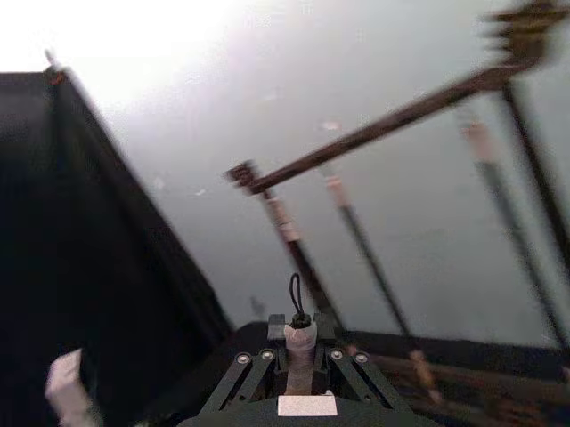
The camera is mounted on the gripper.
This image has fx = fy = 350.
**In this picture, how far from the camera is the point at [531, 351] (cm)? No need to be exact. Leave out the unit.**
43

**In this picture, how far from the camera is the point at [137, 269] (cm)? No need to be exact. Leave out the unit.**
97

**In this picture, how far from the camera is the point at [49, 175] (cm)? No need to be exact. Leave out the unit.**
89

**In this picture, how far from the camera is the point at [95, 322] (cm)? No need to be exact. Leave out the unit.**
88

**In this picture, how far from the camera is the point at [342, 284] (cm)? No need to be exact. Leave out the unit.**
63

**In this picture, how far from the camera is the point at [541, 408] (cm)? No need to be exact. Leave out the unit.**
27

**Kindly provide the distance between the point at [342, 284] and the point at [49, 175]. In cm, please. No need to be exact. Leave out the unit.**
78

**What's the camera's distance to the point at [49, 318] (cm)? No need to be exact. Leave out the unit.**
83

